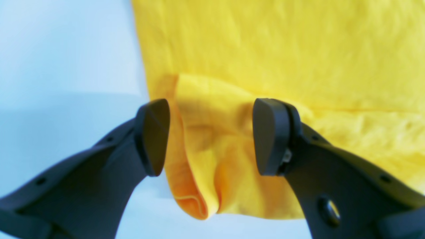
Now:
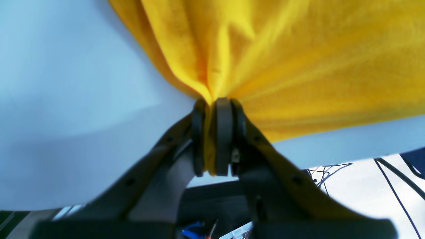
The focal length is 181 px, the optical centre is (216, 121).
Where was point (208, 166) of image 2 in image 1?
moved
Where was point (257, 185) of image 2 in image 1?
on the gripper
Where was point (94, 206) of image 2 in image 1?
on the gripper
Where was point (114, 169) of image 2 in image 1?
out of view
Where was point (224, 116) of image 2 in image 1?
moved
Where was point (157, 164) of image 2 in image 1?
on the gripper
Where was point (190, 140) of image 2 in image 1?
on the gripper
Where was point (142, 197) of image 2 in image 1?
on the gripper
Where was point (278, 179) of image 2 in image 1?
on the gripper
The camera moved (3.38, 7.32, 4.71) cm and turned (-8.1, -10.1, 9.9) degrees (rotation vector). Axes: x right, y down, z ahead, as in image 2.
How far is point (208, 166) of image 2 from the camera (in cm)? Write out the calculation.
Match in image 1: it moved, so can't triangulate
Depth ≈ 10.6 cm
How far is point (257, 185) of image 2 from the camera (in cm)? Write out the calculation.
Match in image 1: it moves with the camera, so can't triangulate
Depth ≈ 8.0 cm
